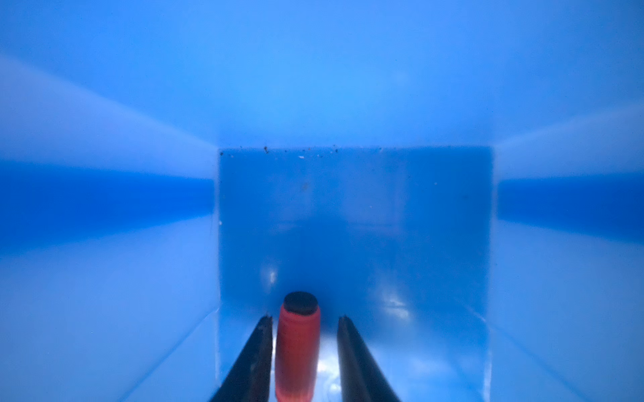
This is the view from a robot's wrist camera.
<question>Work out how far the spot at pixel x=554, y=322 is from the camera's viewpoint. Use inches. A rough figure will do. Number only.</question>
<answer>3</answer>
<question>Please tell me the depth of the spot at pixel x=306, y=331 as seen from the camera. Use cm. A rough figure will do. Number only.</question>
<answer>9</answer>
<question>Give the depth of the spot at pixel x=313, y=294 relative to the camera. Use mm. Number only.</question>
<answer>109</answer>
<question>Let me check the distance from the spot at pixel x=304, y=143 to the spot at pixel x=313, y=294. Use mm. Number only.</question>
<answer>67</answer>
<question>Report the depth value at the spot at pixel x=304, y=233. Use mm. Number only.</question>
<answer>108</answer>
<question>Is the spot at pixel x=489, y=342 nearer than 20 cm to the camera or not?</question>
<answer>yes</answer>
